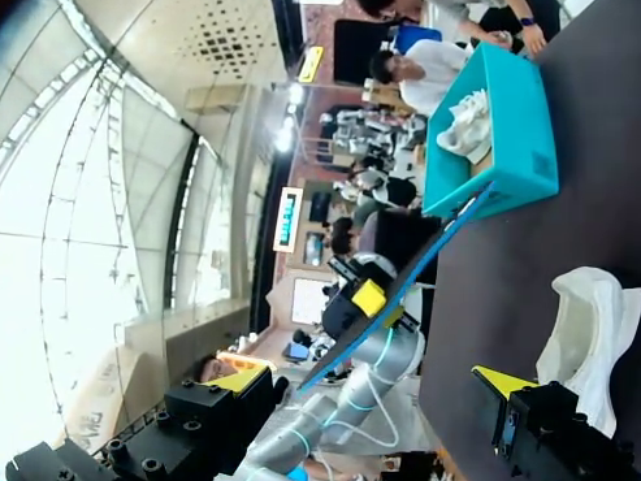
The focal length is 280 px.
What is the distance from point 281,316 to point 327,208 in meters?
3.282

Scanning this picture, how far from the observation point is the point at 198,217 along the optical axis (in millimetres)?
6187

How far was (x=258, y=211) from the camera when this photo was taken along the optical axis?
7775mm

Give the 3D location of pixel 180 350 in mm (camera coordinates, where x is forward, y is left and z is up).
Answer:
(5156, 3222, -2263)

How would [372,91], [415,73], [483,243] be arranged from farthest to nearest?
[372,91], [415,73], [483,243]

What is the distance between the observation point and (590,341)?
17.3cm

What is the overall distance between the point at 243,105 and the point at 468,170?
6.408 meters

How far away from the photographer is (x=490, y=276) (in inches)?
20.79

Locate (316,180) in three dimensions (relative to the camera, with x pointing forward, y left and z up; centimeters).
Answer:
(749.1, 14.0, 167.3)

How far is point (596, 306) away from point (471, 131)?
0.498m

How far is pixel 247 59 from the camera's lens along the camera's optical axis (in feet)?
16.798

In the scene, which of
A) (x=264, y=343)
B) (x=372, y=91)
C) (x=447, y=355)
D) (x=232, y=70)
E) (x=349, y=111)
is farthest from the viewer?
(x=264, y=343)

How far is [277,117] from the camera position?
6684 millimetres

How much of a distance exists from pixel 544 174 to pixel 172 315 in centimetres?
637.7

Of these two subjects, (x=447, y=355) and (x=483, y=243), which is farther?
(x=447, y=355)

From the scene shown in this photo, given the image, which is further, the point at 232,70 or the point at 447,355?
the point at 232,70

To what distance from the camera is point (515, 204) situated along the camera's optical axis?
43.5 cm

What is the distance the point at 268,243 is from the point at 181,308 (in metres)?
3.143

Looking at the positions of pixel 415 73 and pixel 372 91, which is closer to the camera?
pixel 415 73

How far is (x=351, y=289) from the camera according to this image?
327 millimetres

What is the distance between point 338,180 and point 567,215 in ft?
23.736

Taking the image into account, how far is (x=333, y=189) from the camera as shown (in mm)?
7376

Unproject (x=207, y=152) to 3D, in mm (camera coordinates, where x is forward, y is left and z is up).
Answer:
(6146, 2848, 2185)
